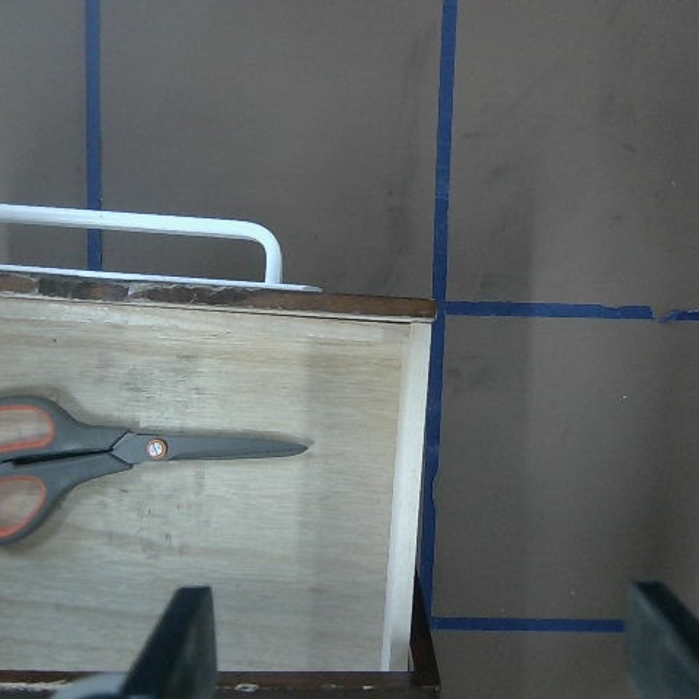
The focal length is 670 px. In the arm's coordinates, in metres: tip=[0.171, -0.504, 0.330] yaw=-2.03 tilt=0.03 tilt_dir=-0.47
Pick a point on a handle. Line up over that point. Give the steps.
Handle: at (22, 425)
Going straight down, the gripper lands at: (387, 431)
Offset right in the image ≈ -0.197 m
Offset up in the image ≈ 0.008 m
Image right, in the arm's axes = (cos(yaw), sin(yaw)) = (cos(-2.03), sin(-2.03)) = (-0.443, -0.896)
Image up, in the arm's axes = (-sin(yaw), cos(yaw)) = (0.896, -0.443)
Move = offset right × image right + offset up × image up = -0.197 × (-0.443, -0.896) + 0.008 × (0.896, -0.443) = (0.094, 0.173) m
Goal = tip + move = (0.171, -0.504) + (0.094, 0.173) = (0.265, -0.331) m
Length of the move = √(0.094² + 0.173²) = 0.197 m
Lined up to begin with (within 0.02 m)? 0.197 ≥ 0.02, so no
